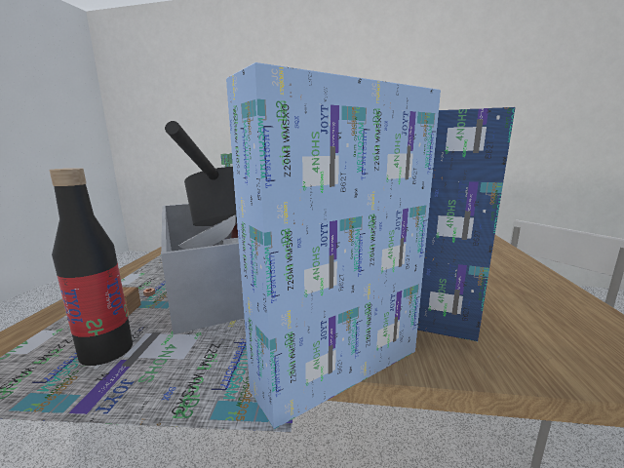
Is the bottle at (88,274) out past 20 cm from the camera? yes
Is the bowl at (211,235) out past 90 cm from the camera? no
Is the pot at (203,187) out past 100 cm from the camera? no
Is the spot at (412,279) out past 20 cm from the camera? yes
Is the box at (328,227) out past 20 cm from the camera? yes
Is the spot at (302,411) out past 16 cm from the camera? yes
